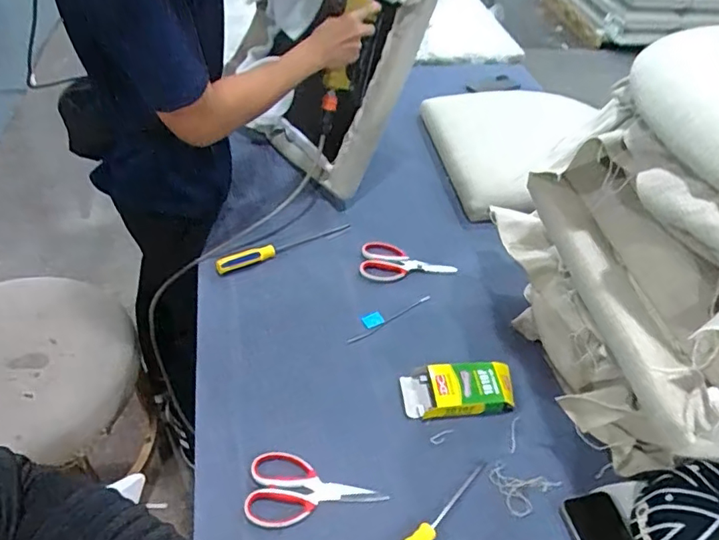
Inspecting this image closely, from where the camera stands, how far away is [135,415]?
1.436 m

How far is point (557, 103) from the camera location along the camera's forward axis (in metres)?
1.304

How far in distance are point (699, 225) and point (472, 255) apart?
572 millimetres

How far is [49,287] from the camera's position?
118.5 centimetres

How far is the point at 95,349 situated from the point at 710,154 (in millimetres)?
1120

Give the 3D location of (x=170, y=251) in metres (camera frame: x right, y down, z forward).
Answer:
(-0.411, -0.040, 1.160)

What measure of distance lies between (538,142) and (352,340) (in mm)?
648

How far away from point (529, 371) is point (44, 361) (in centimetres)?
92.6

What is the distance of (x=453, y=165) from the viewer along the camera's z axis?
1.237 meters

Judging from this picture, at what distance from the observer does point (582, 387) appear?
2.575 feet

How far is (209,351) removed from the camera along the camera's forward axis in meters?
0.910

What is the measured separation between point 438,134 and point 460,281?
44.9 centimetres

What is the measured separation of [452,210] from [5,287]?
976 millimetres

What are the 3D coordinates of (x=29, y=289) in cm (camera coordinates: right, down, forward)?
(-71.6, 4.3, 115.6)

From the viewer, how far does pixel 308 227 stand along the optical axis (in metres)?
1.116

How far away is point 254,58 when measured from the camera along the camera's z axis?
1.236 metres

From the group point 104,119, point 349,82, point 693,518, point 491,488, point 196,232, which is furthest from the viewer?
point 196,232

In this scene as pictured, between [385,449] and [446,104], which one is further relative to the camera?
[446,104]

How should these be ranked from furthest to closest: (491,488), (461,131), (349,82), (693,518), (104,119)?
(461,131), (349,82), (104,119), (491,488), (693,518)

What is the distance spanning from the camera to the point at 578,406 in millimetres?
745

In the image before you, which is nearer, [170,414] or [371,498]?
[371,498]

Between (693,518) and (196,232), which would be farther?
(196,232)

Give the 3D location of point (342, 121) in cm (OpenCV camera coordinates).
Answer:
(-3.4, -29.3, 105.0)
